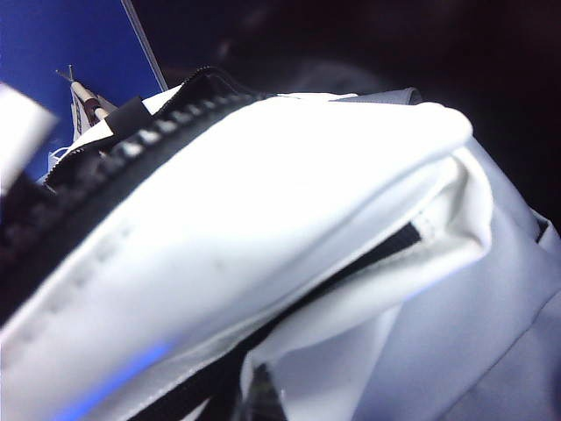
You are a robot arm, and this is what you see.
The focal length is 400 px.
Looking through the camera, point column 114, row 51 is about 25 inches away.
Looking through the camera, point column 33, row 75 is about 21 inches away.
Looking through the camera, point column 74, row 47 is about 23 inches away.
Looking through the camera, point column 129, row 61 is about 26 inches away.
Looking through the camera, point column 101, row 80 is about 25 inches away.
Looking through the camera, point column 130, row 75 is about 26 inches away.
